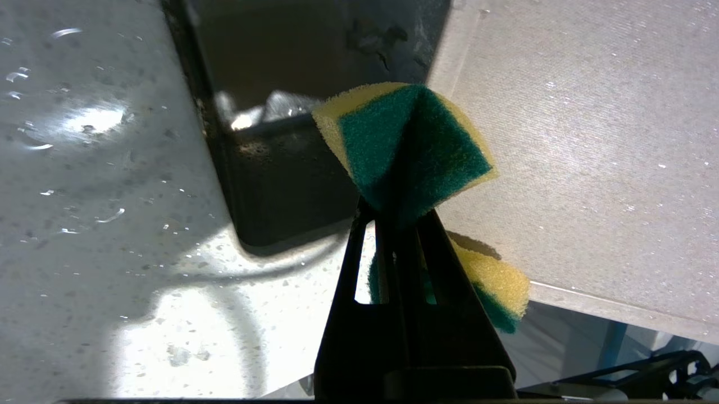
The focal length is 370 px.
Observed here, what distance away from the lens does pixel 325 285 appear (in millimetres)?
219
